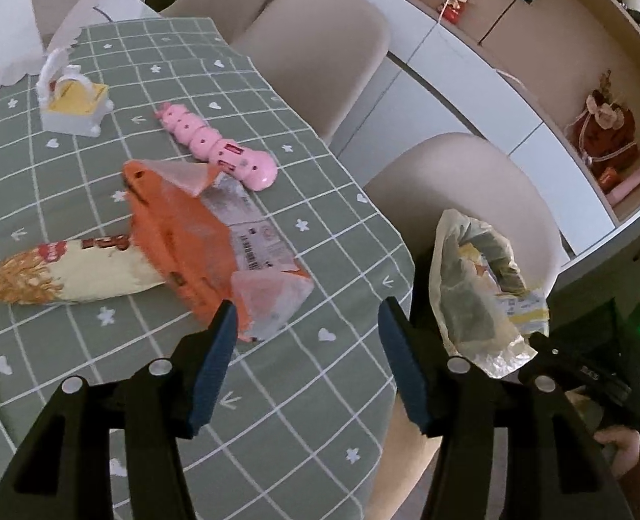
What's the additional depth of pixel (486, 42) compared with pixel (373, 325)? Approximately 20.1in
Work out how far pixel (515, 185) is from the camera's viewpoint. Approximately 16.7in
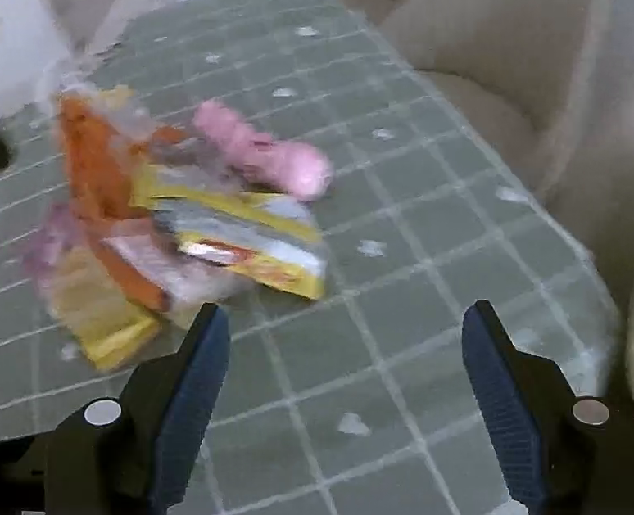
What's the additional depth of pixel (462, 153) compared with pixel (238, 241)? Approximately 3.9in
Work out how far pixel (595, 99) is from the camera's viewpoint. Approximately 36.7in
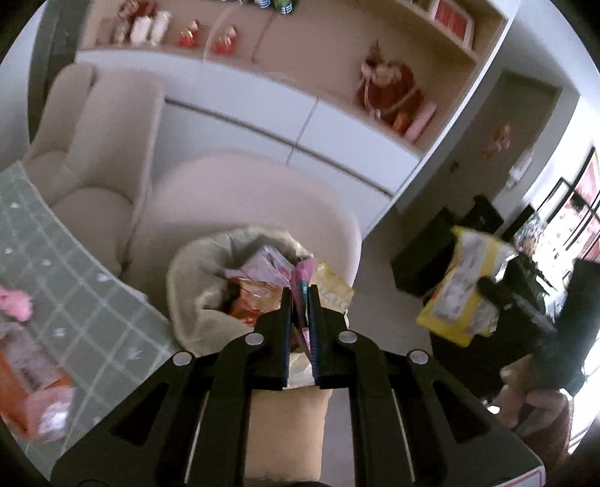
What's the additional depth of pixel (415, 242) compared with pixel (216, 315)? Approximately 60.2in
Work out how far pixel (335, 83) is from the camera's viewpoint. Approximately 31.9in
